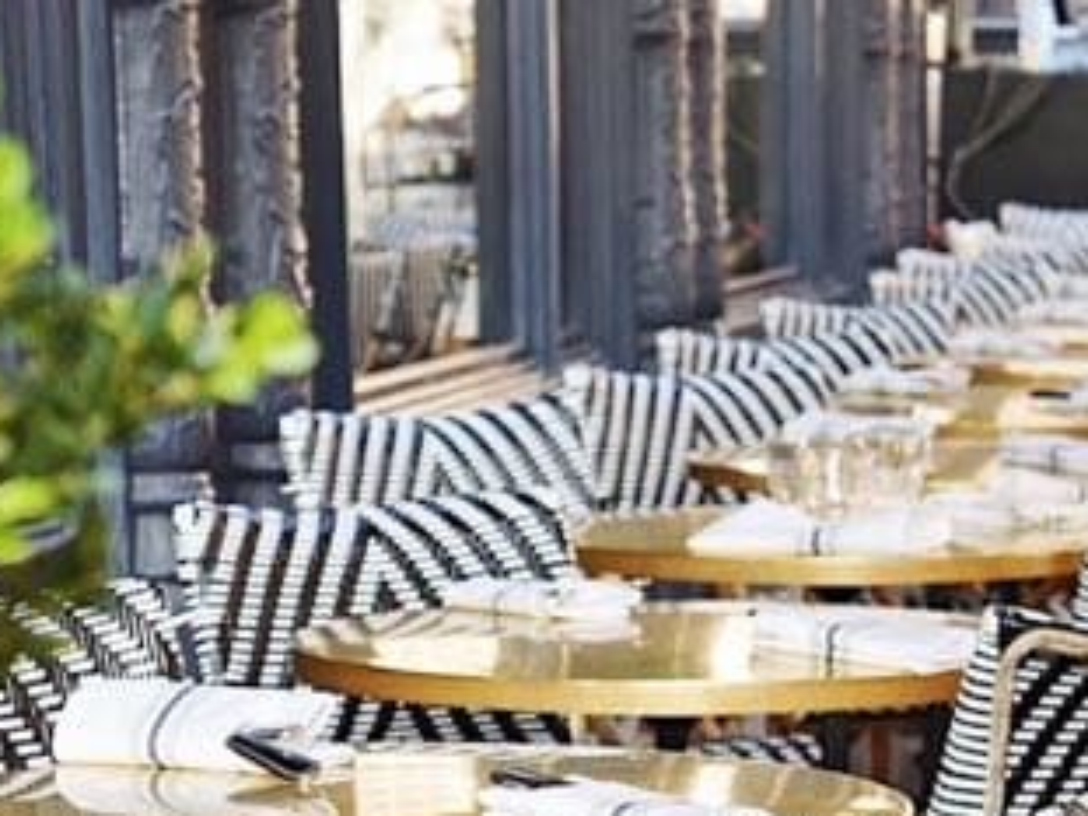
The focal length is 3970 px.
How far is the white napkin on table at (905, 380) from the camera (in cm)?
819.5
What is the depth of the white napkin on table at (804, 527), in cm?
529.7
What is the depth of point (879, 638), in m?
4.375
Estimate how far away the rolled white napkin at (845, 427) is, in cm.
643.8
